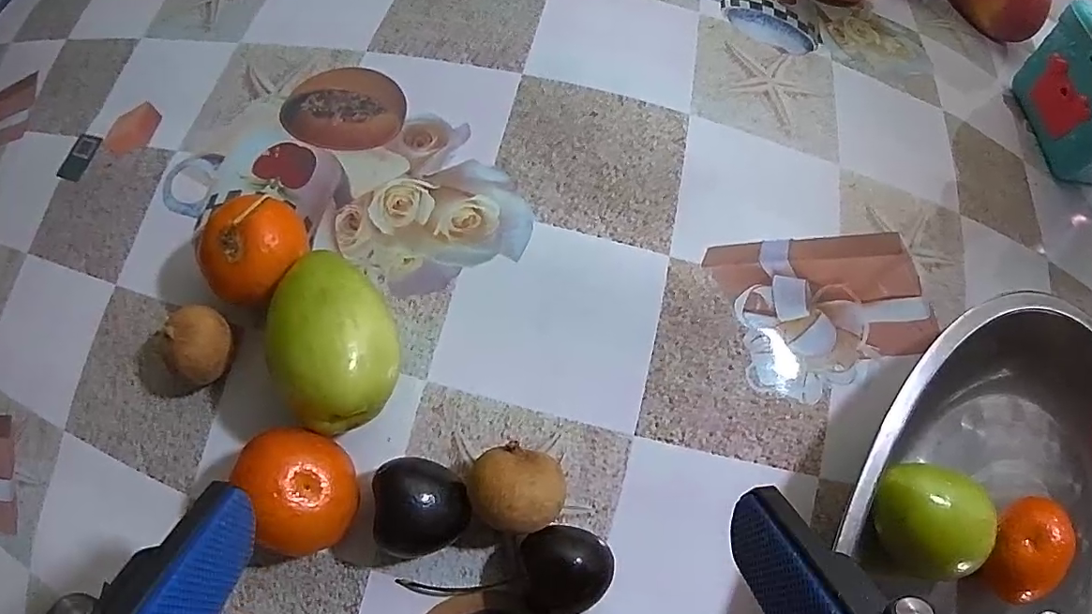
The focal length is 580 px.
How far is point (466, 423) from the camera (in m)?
0.176
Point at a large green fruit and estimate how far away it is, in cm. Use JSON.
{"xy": [329, 328], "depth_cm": 15.1}
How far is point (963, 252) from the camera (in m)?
0.184
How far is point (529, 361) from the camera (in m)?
0.181
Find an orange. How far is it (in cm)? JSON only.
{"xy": [298, 476], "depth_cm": 14.5}
